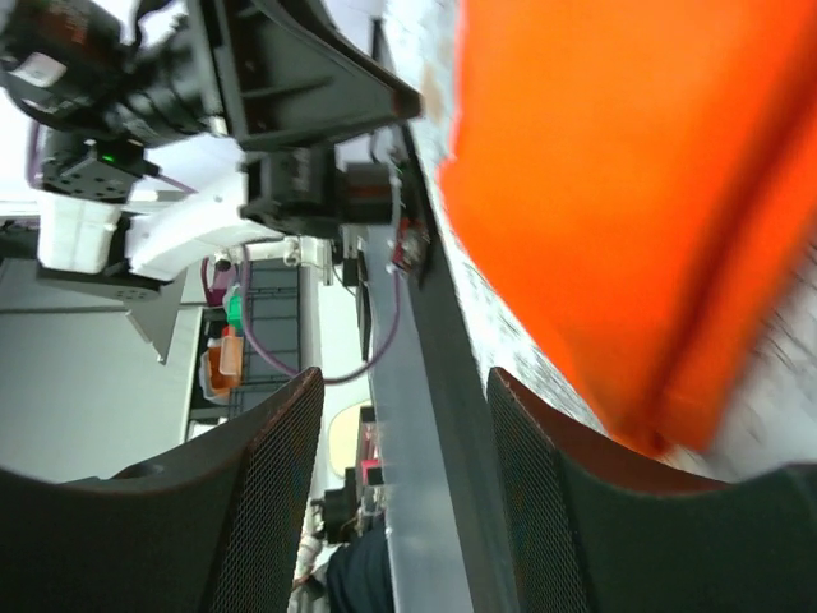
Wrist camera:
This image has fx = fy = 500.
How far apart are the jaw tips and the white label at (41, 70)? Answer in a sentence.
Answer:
The straight-line distance between the gripper tips and the white label at (41, 70) is 10.5 inches.
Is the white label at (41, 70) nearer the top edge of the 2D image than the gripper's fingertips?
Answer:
Yes.
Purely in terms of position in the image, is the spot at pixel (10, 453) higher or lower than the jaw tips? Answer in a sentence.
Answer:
In the image, the spot at pixel (10, 453) appears lower than the jaw tips.
